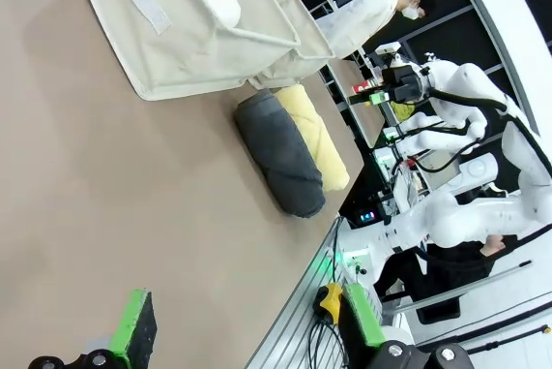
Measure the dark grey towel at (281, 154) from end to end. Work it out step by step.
True size ≈ 20.4 cm
Edges: (250, 98), (314, 214)
Apparent size = √((314 − 250)² + (214 − 98)²) = 132 px
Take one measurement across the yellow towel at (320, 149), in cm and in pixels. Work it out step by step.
True size ≈ 22.3 cm
Edges: (288, 87), (341, 189)
Apparent size = √((341 − 288)² + (189 − 87)²) = 115 px
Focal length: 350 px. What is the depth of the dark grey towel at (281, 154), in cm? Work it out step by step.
Distance from the camera = focal length × true size / apparent size = 350 × 20.4 / 132 = 54.1 cm
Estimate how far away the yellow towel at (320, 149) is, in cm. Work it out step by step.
Distance from the camera = focal length × true size / apparent size = 350 × 22.3 / 115 = 67.9 cm
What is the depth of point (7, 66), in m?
0.26
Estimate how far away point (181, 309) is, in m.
0.33
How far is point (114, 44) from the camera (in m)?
0.38
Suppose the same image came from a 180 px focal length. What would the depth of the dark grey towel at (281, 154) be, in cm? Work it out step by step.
Distance from the camera = focal length × true size / apparent size = 180 × 20.4 / 132 = 27.8 cm
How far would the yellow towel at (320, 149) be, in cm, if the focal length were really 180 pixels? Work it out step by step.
Distance from the camera = focal length × true size / apparent size = 180 × 22.3 / 115 = 34.9 cm
